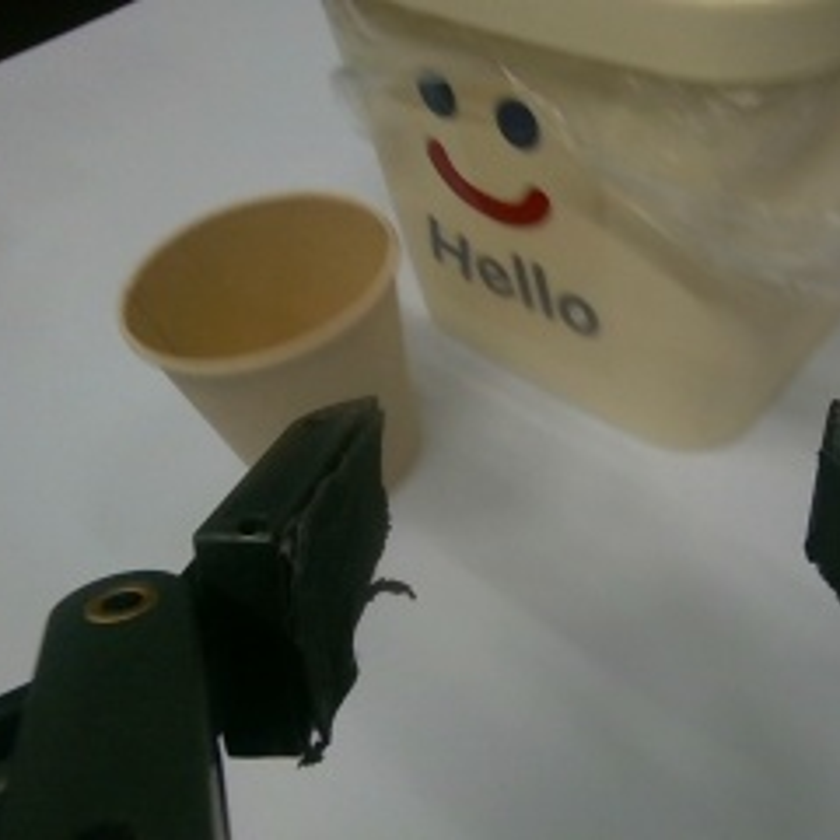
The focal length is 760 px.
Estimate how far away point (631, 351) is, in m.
0.223
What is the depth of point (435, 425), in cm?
26.9
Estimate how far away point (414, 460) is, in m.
0.260
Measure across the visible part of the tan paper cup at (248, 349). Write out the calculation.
True size ≈ 6.2 cm
Edges: (150, 361), (401, 332)
Apparent size = √((401 - 150)² + (361 - 332)²) = 253 px
